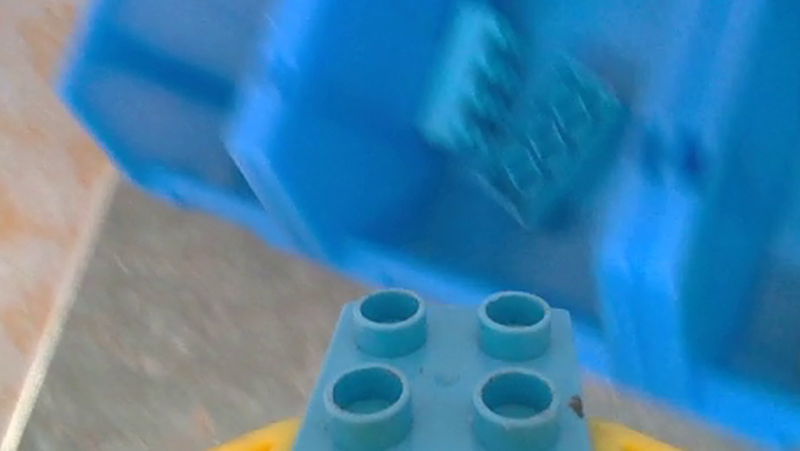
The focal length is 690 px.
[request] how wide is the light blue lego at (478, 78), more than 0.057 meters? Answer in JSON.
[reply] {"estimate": false}
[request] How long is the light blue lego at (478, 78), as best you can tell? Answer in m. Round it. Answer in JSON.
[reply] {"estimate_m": 0.06}
